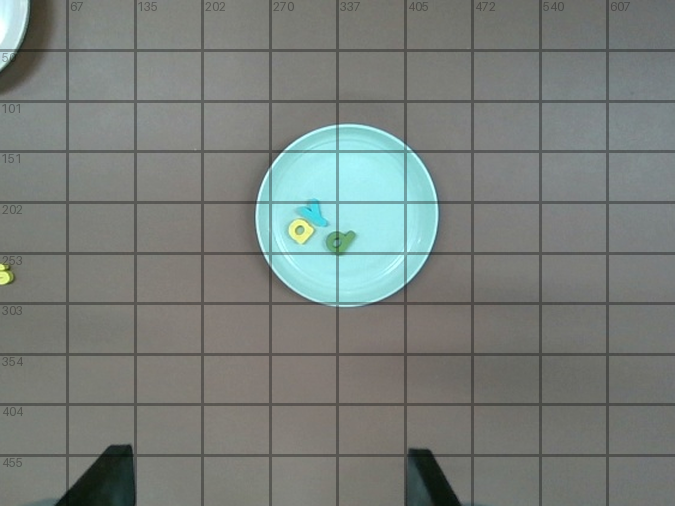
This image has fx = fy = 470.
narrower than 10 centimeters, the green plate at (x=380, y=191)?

No.

